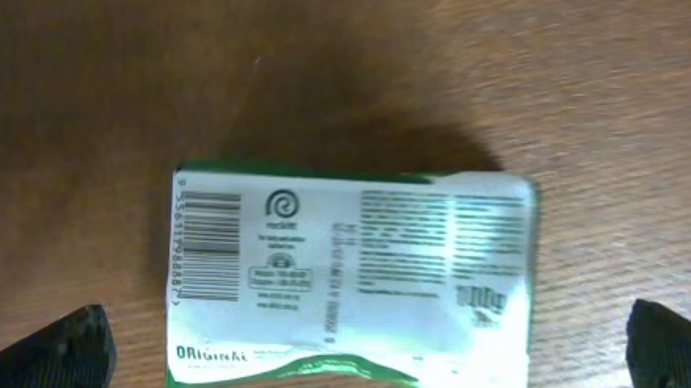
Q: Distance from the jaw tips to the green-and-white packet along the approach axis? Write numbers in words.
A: two centimetres
